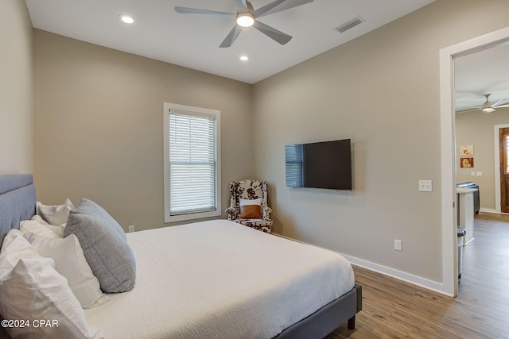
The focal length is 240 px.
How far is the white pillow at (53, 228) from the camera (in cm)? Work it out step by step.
Endpoints: (31, 219), (64, 229)
True span ≈ 22.9 cm
Apparent span = √((64 − 31)² + (229 − 219)²) = 34 px
Distance from the camera = focal length × true span / apparent span = 240 × 22.9 / 34 = 161.6 cm
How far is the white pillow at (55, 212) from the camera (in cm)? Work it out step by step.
Endpoints: (35, 208), (74, 208)
True span ≈ 30.7 cm
Apparent span = 74 − 35 = 39 px
Distance from the camera = focal length × true span / apparent span = 240 × 30.7 / 39 = 188.9 cm
